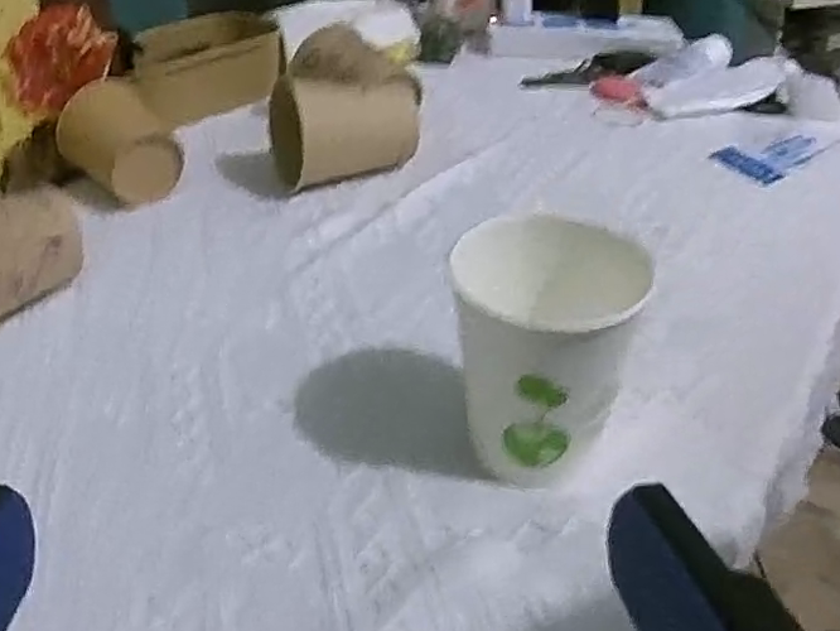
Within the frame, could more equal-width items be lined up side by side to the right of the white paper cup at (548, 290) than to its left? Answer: No
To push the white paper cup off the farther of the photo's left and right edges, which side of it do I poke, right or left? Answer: Right
